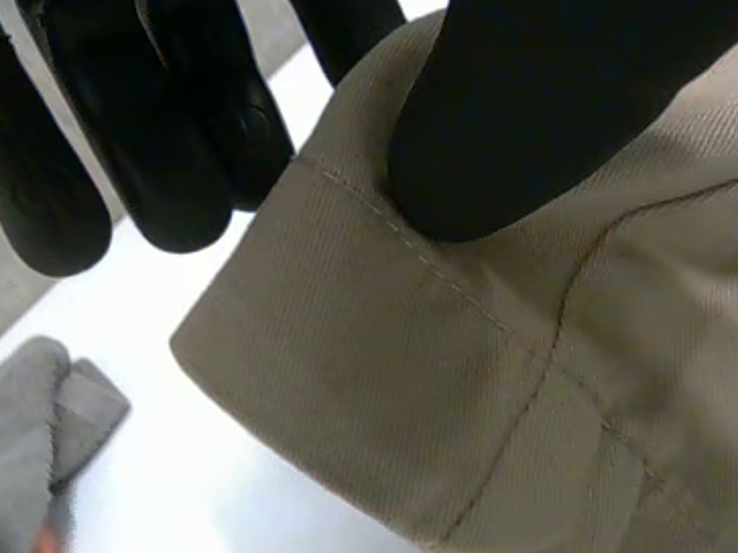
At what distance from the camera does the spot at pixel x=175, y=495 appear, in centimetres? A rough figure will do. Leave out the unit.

33

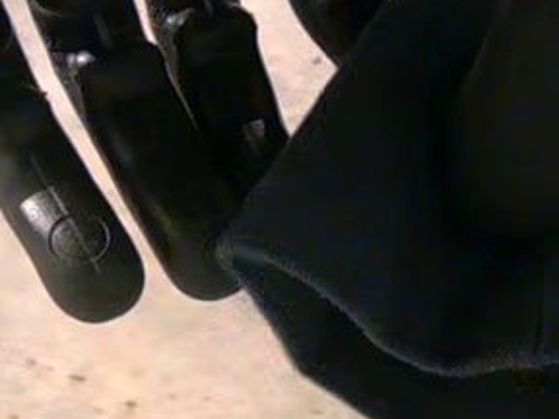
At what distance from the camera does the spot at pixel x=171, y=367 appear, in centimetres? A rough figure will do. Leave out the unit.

66

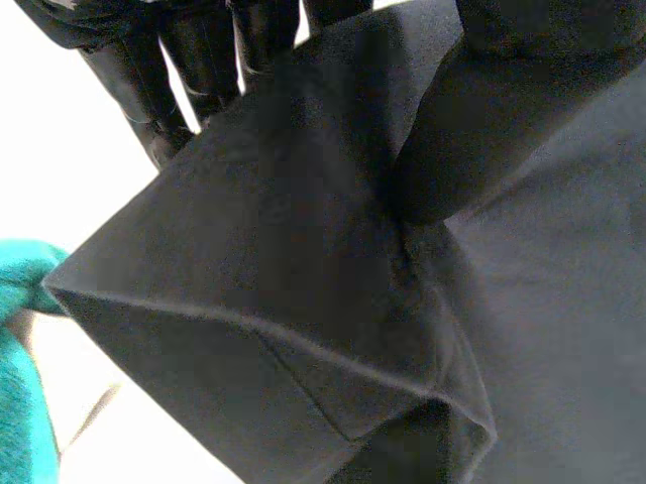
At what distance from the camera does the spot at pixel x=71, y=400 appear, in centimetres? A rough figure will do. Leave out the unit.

27

